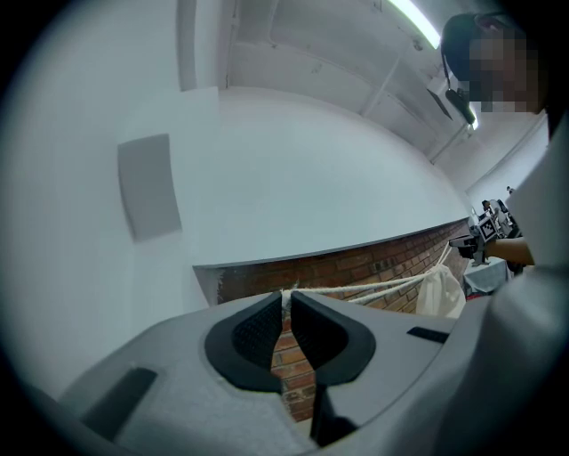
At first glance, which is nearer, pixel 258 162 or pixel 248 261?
pixel 248 261

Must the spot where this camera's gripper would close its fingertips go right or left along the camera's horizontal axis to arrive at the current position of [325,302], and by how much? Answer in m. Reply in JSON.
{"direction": "right", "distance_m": 0.021}

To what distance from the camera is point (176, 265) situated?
24.7 centimetres

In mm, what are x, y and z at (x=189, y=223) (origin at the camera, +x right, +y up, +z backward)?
(-241, 0, -310)

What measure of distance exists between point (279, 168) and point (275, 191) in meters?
0.116

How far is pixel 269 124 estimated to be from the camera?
645 mm

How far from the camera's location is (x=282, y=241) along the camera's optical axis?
37.2 centimetres

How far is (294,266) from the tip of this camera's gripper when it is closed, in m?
0.405

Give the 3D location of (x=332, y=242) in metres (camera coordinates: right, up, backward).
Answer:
(0.161, -0.059, -0.407)

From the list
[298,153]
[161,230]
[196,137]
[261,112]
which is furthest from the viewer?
[261,112]

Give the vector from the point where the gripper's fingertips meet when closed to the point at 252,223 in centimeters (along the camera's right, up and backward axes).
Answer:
(-9.4, 5.6, -26.5)

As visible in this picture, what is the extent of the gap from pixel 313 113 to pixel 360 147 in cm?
47.2

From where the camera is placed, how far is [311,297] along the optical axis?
89mm

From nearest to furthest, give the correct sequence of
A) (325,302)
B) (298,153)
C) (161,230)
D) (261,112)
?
1. (325,302)
2. (161,230)
3. (298,153)
4. (261,112)

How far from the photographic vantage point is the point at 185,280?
250mm

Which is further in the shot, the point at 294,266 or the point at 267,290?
the point at 294,266

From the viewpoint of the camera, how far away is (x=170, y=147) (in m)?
0.199

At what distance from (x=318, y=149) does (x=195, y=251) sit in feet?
2.280

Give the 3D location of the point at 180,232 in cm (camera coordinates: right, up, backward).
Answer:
(-23.7, -1.8, -26.7)

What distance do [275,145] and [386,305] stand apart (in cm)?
92.1

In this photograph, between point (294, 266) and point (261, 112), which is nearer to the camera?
point (294, 266)

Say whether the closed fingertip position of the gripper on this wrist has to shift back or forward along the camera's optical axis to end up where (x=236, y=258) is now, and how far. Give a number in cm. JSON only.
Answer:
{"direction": "forward", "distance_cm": 21.5}

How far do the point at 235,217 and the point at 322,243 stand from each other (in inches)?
10.61

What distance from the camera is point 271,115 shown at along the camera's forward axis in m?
0.709

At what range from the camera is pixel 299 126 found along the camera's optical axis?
0.703 metres

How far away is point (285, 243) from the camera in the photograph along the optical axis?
0.372 m

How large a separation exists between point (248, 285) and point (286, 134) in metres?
0.729
